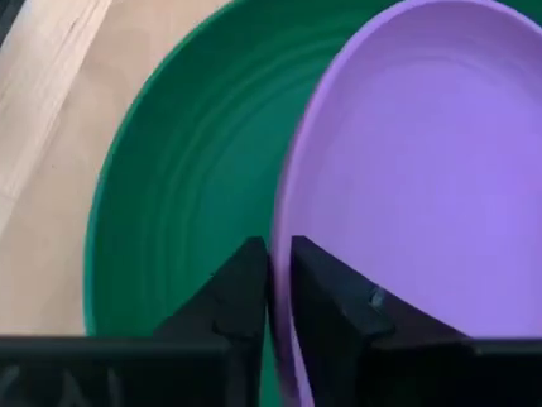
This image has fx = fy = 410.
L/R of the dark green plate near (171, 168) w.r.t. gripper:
left
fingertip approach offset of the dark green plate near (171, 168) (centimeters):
6.4
